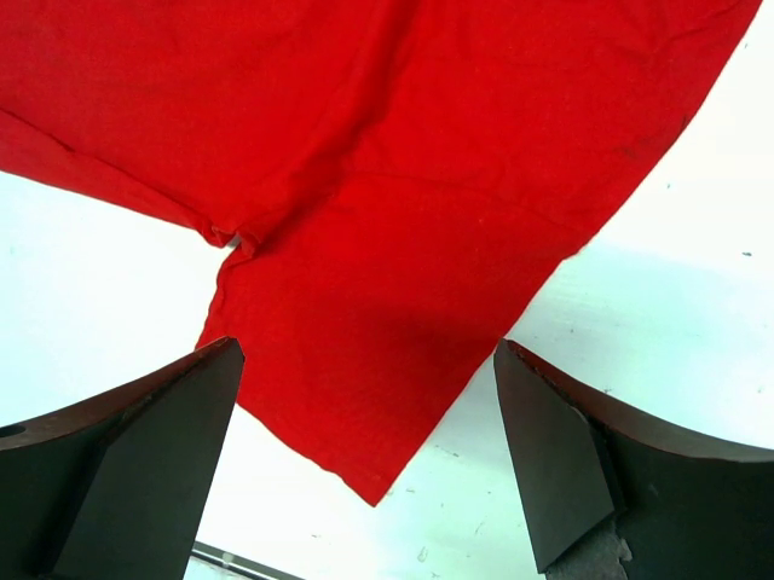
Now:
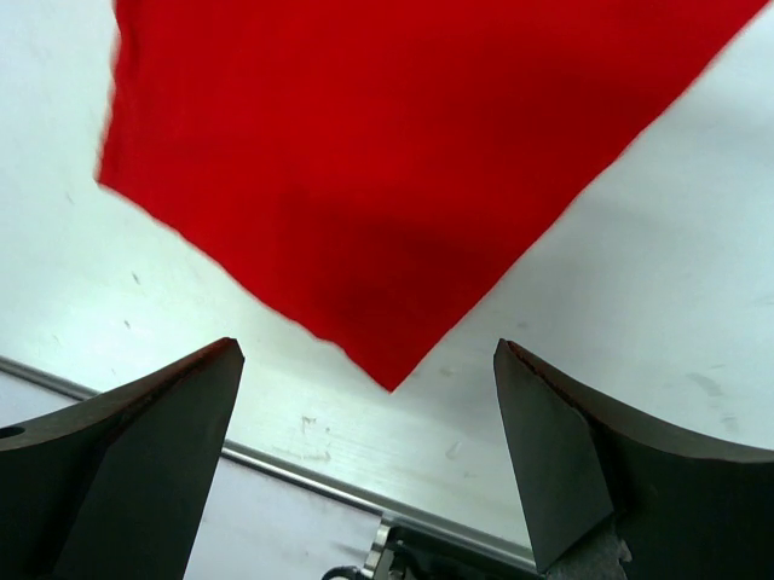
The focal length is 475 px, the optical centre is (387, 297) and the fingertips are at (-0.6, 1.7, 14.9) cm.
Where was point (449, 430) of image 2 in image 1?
[417, 538]
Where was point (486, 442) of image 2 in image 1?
[447, 547]
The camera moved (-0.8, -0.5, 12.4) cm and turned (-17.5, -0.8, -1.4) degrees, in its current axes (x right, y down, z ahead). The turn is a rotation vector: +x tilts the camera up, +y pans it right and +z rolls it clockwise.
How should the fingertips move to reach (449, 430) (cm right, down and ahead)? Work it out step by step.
Match in image 1: (417, 538)
Lens distortion: small
With the camera's turn undone = (417, 538) rotated by (17.5, 0.8, 1.4) degrees = (417, 376)
Shift in y = 376 - 430 = -54 px
Pixels from centre = 376 - 297 = 79 px
Depth = (focal length * move down - pixels from centre * move ahead) / shift = (475 * (-0.5) - 79 * 12.4) / (-54) = (-237.5 - 979.6) / (-54) = -1217.1 / (-54) = 22.5 cm
Right of the camera = (x - centre x) * depth / focal length = (449 - 387) * 22.5 / 475 = 2.9 cm
Down from the camera = (y - centre y) * depth / focal length = (430 - 297) * 22.5 / 475 = 6.3 cm
Offset = (right, down, depth) - fingertips = (2.9, 6.3, 22.5) - (-0.6, 1.7, 14.9) = (3.5, 4.6, 7.6) cm
If I closed now, would that point be between the fingertips? no
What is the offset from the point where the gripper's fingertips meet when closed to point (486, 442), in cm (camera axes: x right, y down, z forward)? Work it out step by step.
Match in image 1: (447, 547)
Lens distortion: small
With the camera's turn undone = (447, 547) rotated by (17.5, 0.8, 1.4) degrees = (444, 385)
Shift in y = 385 - 442 = -57 px
Pixels from centre = 385 - 297 = 88 px
Depth = (focal length * move down - pixels from centre * move ahead) / shift = (475 * (-0.5) - 88 * 12.4) / (-57) = (-237.5 - 1091.2) / (-57) = -1328.7 / (-57) = 23.3 cm
Right of the camera = (x - centre x) * depth / focal length = (486 - 387) * 23.3 / 475 = 4.9 cm
Down from the camera = (y - centre y) * depth / focal length = (442 - 297) * 23.3 / 475 = 7.1 cm
Offset = (right, down, depth) - fingertips = (4.9, 7.1, 23.3) - (-0.6, 1.7, 14.9) = (5.5, 5.4, 8.4) cm
If I closed now, would that point be between the fingertips? no
